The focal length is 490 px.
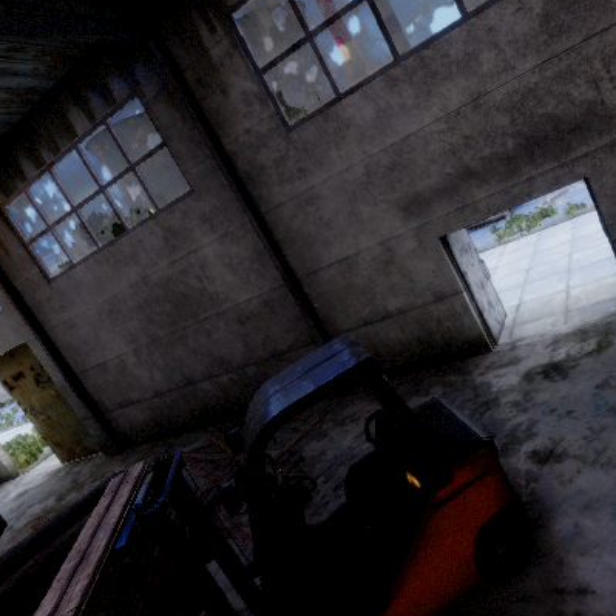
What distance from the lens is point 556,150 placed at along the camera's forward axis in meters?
6.32

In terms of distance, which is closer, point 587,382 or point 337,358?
point 337,358

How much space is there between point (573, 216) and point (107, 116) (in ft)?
38.2

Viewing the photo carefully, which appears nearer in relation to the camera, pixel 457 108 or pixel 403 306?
pixel 457 108

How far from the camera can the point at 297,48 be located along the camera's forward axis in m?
7.60

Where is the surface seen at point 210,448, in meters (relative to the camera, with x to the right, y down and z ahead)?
(-2.01, 3.00, 11.33)

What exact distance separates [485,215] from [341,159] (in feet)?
8.20

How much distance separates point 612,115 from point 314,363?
16.7 feet

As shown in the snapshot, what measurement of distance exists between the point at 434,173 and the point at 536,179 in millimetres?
1518

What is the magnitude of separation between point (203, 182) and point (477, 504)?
7577 mm

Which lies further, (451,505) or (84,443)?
(84,443)

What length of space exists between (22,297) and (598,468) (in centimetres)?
1385

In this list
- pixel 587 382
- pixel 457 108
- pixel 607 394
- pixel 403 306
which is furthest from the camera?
pixel 403 306

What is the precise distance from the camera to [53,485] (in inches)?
611

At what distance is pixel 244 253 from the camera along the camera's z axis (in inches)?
387

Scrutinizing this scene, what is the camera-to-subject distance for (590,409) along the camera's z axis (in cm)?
549

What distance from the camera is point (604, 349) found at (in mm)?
6383

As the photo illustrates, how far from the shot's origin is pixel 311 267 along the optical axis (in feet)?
30.2

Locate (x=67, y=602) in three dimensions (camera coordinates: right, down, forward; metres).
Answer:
(-1.56, 1.94, 3.69)

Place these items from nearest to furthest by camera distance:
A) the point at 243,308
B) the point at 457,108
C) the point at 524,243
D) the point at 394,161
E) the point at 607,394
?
the point at 607,394
the point at 457,108
the point at 394,161
the point at 243,308
the point at 524,243

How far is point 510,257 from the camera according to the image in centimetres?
1267

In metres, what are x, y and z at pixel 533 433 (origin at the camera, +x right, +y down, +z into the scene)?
(2.73, 1.51, 5.72)

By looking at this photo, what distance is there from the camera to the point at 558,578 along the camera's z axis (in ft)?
13.0
